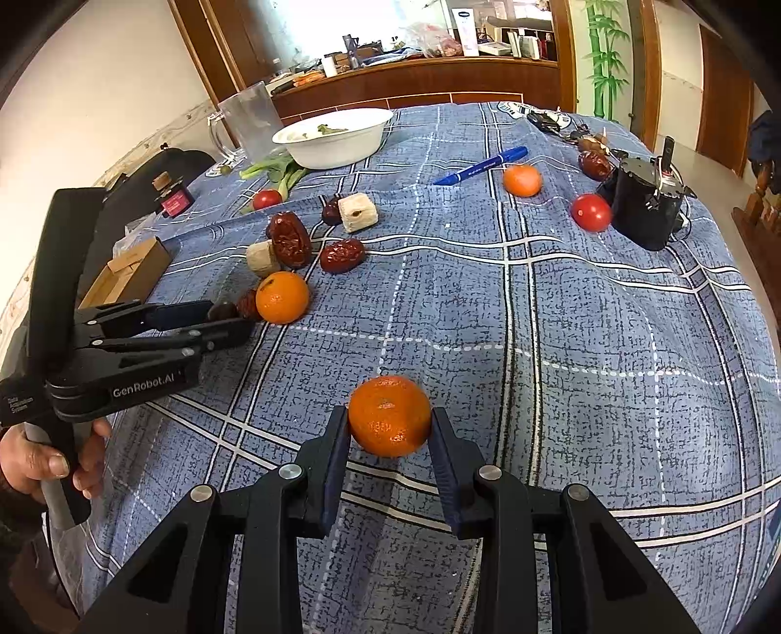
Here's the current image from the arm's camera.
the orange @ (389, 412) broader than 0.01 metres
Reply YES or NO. YES.
